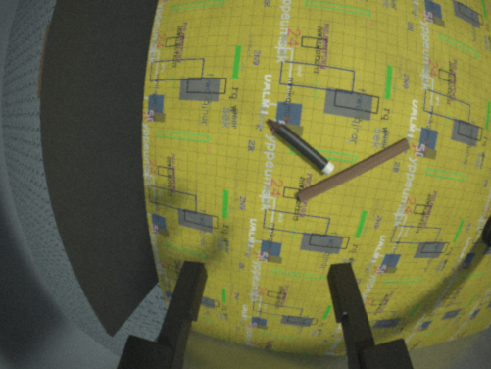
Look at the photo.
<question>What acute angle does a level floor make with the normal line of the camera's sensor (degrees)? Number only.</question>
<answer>66</answer>
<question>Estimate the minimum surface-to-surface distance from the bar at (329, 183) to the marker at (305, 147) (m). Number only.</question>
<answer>0.007</answer>
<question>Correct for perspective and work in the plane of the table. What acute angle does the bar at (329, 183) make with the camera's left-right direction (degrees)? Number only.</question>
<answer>30</answer>
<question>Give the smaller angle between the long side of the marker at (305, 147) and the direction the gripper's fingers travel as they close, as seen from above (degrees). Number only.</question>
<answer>38</answer>
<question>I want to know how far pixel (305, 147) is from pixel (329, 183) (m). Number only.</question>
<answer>0.065</answer>
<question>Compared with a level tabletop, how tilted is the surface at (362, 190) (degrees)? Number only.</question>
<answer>0</answer>
